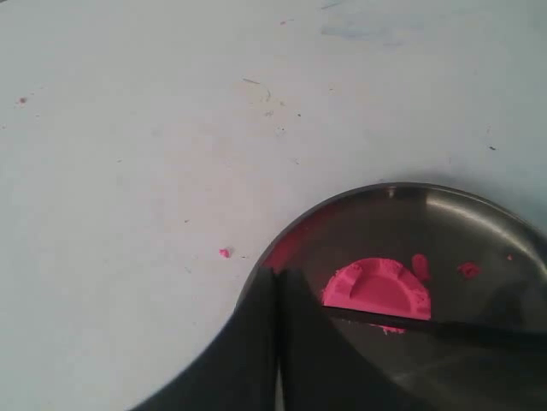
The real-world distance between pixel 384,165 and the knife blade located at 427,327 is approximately 13 centimetres.
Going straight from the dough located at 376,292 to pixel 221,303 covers 11 centimetres.
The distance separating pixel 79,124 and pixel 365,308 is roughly 29 centimetres.
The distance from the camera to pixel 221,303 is 31 centimetres.
